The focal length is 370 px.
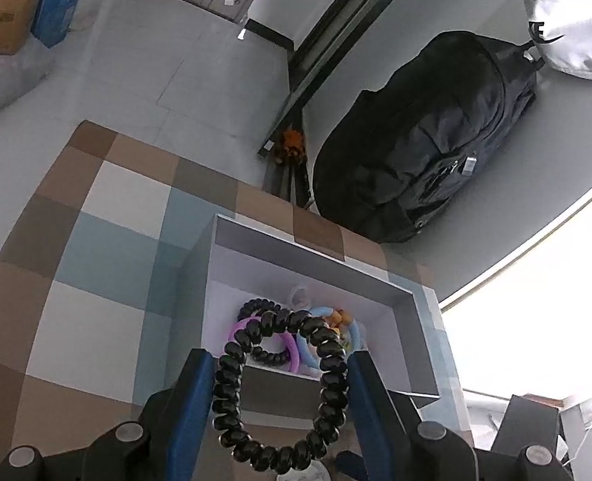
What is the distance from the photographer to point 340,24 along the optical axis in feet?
5.658

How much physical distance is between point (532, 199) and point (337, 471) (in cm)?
46.2

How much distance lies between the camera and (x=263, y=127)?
138.8 cm

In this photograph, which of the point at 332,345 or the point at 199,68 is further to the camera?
the point at 199,68

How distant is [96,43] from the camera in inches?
44.76

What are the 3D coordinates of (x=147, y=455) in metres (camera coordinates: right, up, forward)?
(-0.032, -0.047, 0.067)

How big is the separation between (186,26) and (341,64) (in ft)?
3.066

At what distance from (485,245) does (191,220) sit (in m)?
0.443

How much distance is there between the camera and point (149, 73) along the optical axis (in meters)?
1.198

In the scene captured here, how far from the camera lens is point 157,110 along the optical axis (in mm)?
1081

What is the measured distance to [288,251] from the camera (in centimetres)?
25.4

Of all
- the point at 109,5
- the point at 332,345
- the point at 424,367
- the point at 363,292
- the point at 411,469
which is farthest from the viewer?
the point at 109,5

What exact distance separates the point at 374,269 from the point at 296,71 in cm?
183.8

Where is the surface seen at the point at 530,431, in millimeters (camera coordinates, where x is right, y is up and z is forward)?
(114, -88, 135)

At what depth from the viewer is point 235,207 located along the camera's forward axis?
0.340 meters

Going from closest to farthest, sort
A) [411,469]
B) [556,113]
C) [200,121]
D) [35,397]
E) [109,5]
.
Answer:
[411,469], [35,397], [556,113], [200,121], [109,5]

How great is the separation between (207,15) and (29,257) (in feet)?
7.569

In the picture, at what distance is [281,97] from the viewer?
5.578 feet

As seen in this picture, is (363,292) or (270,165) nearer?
(363,292)

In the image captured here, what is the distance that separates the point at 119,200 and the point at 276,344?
16.1cm

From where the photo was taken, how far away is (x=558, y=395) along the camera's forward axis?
1200 millimetres

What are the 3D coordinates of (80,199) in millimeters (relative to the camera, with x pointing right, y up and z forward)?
(-157, 33, 240)

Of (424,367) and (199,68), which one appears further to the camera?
(199,68)
